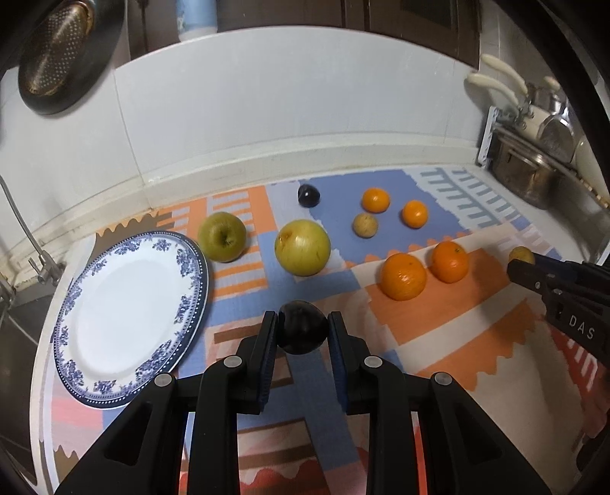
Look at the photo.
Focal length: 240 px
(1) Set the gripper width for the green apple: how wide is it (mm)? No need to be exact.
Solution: Close to 48 mm.
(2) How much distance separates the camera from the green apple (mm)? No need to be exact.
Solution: About 206 mm.
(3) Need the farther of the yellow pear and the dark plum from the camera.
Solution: Probably the yellow pear.
